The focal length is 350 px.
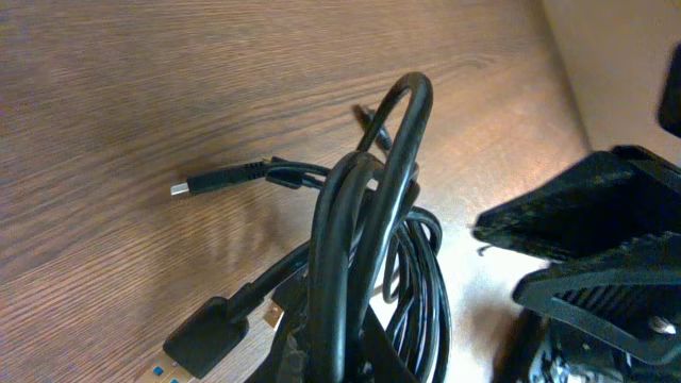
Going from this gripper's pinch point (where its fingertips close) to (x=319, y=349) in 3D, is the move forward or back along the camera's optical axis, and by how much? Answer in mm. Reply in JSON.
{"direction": "back", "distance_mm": 29}

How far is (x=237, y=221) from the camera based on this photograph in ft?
0.725

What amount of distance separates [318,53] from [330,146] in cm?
8.1

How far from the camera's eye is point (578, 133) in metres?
0.749

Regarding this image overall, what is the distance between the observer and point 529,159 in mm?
545

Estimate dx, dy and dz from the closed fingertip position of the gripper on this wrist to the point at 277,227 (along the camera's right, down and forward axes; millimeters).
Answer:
(-43, -10, 143)

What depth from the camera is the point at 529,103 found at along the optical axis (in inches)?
23.06

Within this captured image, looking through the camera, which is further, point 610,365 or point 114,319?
point 610,365

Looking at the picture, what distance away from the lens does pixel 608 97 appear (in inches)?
29.28

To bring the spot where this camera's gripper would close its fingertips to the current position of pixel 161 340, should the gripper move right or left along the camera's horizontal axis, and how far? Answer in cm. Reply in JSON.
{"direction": "left", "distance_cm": 9.5}

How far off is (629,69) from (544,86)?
8.36 inches

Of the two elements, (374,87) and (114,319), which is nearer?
(114,319)

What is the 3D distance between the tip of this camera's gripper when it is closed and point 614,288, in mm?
126

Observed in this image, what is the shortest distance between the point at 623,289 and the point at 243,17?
275 millimetres

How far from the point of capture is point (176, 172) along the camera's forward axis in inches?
7.94

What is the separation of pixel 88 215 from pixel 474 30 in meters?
0.518

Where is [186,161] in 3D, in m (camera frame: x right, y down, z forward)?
(-0.093, -0.019, 0.207)

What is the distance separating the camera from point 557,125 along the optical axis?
2.174 feet

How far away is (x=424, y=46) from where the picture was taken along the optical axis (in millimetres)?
401

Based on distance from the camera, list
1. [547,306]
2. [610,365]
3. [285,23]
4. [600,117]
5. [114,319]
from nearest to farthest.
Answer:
[547,306]
[114,319]
[285,23]
[610,365]
[600,117]

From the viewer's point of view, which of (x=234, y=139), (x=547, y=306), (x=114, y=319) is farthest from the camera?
(x=234, y=139)

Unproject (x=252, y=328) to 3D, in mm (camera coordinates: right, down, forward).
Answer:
(-55, 85, 214)

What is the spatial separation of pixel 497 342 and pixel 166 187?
0.382 metres

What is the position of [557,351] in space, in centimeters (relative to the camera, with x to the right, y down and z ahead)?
(26.0, 19.2, 41.2)

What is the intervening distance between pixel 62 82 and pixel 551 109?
29.11 inches

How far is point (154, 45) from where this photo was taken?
8.15 inches

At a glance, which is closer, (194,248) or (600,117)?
(194,248)
